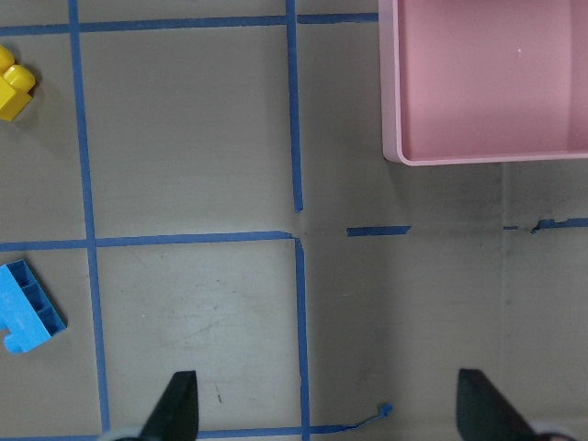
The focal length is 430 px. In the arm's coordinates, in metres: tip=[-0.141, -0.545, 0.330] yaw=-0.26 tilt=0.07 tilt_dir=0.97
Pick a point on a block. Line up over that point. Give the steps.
Block: pixel (31, 321)
Spot straight below the gripper: (303, 257)
Offset right in the picture ≈ -0.301 m
Offset up in the picture ≈ -0.062 m
Picture right, in the arm's axes = (cos(yaw), sin(yaw)) = (cos(-0.26), sin(-0.26)) = (0.966, -0.257)
Picture up, in the arm's axes = (-sin(yaw), cos(yaw)) = (0.257, 0.966)
Move = offset right * picture right + offset up * picture up = -0.301 * (0.966, -0.257) + (-0.062) * (0.257, 0.966) = (-0.307, 0.017) m
New position = tip + move = (-0.141, -0.545) + (-0.307, 0.017) = (-0.448, -0.528) m
Length of the move = sqrt((-0.307)^2 + 0.017^2) = 0.307 m
Lined up before moving (within 0.02 m)? 0.307 >= 0.02, so no
